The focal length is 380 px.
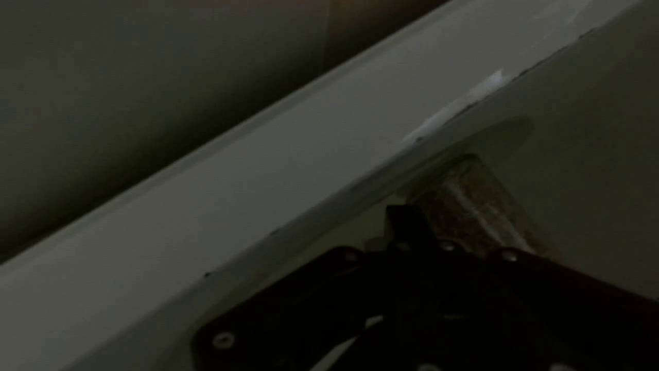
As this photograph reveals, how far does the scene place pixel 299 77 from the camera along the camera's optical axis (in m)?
0.156

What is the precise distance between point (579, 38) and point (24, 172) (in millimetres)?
190

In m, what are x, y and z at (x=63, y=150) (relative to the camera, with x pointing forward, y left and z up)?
(0.121, 0.086, 0.012)

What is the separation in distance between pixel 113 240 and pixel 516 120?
0.184m

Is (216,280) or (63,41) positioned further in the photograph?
(216,280)

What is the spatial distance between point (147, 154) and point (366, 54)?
0.089 meters

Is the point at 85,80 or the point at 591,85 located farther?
the point at 591,85

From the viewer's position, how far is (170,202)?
4.59 inches

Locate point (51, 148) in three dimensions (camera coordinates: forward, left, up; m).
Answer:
(0.118, 0.088, 0.012)

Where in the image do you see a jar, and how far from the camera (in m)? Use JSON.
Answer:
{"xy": [484, 217], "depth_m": 0.170}

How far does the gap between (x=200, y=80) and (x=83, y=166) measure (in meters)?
0.050

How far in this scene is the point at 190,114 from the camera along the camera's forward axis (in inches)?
5.49

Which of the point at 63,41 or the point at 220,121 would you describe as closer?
the point at 63,41

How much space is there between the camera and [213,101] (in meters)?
0.140

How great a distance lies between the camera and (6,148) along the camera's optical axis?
10.9cm

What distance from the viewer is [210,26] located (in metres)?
0.115

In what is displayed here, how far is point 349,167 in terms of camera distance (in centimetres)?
12.0

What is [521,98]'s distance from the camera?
156mm
